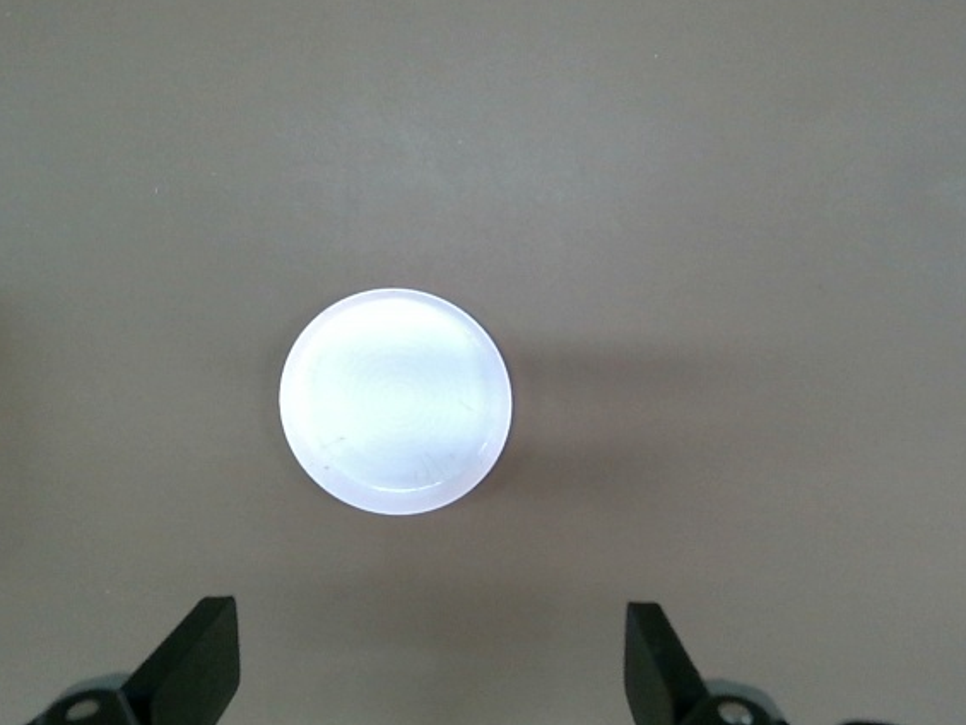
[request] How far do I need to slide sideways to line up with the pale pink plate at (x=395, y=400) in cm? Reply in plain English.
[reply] I need to move sideways to line up with the pale pink plate at (x=395, y=400), and the move is 5.5 centimetres left.
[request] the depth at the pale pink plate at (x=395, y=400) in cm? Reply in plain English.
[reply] The image puts the pale pink plate at (x=395, y=400) at a depth of 53.6 centimetres.
